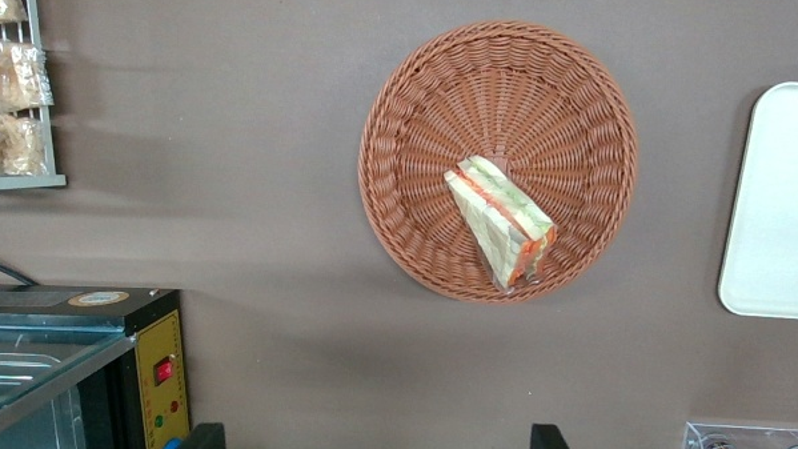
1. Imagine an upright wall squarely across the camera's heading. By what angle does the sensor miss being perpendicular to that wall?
Approx. 9°.
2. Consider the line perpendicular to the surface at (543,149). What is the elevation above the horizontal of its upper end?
Approx. 89°.
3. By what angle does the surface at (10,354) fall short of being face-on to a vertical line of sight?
Approx. 52°.
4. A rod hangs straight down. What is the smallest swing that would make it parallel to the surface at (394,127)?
Approx. 44°.
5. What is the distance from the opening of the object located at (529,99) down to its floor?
Approx. 1.7 inches.
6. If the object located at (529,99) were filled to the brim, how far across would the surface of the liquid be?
Approx. 10.9 inches.
